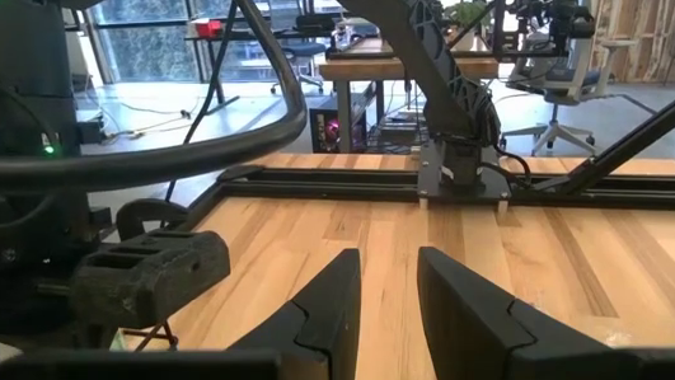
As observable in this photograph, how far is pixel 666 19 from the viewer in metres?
3.492

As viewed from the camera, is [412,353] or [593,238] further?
[593,238]

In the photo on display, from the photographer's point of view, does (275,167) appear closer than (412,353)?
No

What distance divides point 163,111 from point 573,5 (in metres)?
3.999

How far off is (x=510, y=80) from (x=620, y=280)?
8.238 ft

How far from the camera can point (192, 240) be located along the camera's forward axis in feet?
0.572

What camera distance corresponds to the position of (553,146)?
8.743 ft

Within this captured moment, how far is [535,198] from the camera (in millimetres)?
556

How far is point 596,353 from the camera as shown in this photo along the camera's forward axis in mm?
40

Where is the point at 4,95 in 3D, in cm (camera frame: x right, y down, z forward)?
(-13.1, -3.7, 16.6)

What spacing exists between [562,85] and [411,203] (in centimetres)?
220.4

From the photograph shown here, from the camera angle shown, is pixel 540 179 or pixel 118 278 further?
pixel 540 179

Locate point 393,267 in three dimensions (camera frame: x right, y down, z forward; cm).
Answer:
(6.3, 8.7, 45.9)

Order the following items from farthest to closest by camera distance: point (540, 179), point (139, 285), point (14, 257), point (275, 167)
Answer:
point (275, 167), point (540, 179), point (14, 257), point (139, 285)

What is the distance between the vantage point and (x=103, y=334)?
6.31 inches

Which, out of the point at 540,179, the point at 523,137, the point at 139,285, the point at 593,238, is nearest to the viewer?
the point at 139,285

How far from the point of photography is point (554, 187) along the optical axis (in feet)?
1.800

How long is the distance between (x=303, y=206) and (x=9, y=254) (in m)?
0.447

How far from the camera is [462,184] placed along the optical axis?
0.573m

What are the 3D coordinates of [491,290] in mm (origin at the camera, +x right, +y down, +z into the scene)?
(29, 19, 77)

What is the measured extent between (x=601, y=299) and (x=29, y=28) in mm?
471

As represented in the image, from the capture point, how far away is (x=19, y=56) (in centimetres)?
17.0

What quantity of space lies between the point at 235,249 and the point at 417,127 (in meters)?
2.360
